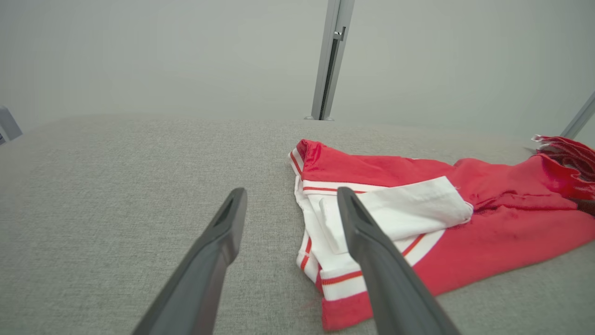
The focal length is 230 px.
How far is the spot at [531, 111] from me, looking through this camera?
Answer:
802 millimeters
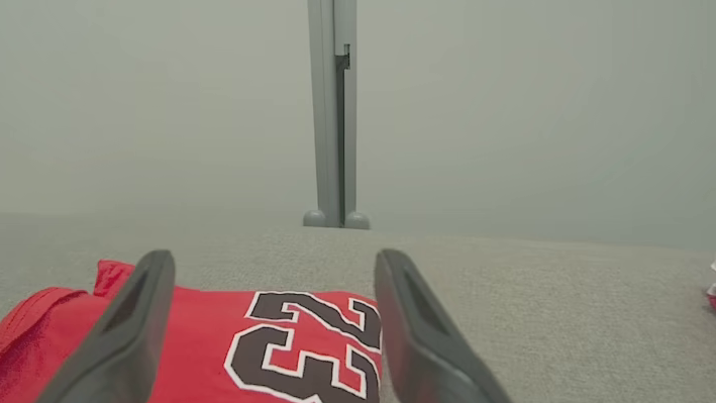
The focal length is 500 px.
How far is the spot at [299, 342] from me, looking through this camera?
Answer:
239 millimeters
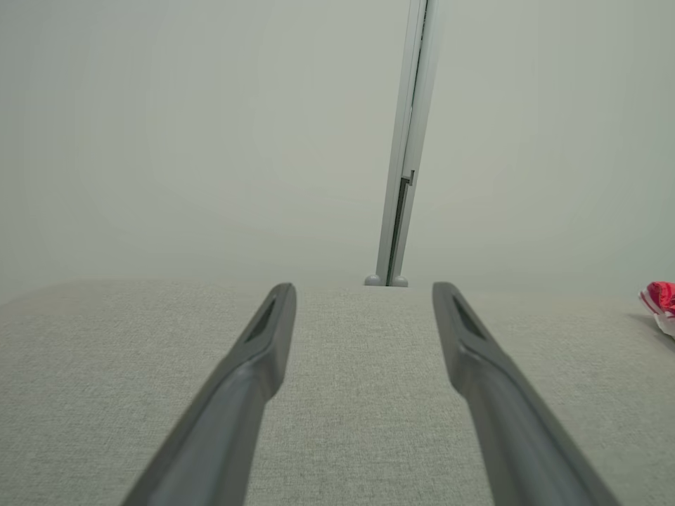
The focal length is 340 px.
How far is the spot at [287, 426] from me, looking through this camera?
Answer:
253 millimeters
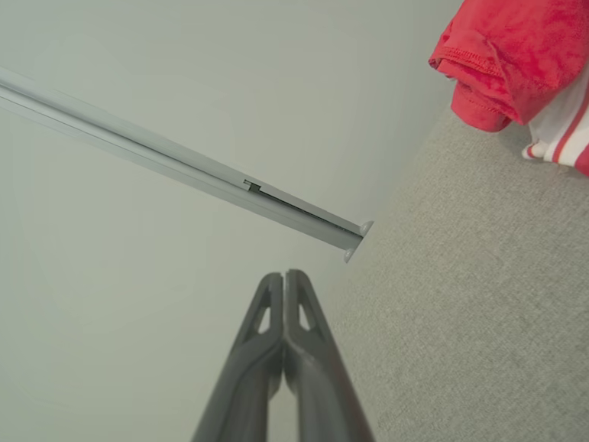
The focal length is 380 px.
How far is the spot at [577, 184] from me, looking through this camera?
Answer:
199 millimeters
